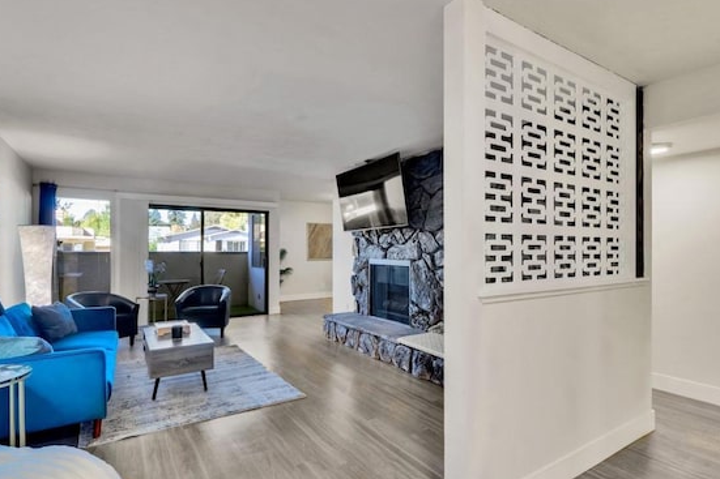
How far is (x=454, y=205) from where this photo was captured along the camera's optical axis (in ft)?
5.94

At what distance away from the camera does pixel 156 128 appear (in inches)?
149

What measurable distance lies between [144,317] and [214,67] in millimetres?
5211

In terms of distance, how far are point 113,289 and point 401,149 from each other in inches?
195

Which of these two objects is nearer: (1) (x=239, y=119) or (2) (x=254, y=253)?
(1) (x=239, y=119)

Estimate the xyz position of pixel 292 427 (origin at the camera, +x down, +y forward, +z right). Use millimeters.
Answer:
(1331, 2762, -479)

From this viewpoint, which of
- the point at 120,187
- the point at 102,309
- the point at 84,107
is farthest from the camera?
the point at 120,187

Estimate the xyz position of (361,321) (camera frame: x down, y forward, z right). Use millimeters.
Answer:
(1069, 5072, 19)

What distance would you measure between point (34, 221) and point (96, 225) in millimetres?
722

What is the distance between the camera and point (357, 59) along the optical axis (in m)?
2.41

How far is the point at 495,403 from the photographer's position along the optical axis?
72.3 inches

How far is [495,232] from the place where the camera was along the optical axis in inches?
74.7

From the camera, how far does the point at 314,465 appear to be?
7.47 feet

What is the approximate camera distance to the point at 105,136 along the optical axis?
4.06 metres

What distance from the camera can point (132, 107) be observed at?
3.23 meters

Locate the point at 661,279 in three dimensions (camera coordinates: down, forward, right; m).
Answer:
(0.37, 3.52, 2.75)

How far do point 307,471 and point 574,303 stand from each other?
179 centimetres

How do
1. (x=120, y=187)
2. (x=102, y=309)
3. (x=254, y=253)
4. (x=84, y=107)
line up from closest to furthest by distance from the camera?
(x=84, y=107) → (x=102, y=309) → (x=120, y=187) → (x=254, y=253)

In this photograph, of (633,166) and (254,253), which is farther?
(254,253)

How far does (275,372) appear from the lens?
13.0ft

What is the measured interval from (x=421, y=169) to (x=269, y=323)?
3.64 meters

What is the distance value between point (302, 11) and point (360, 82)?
869mm

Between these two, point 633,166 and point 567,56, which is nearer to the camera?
point 567,56
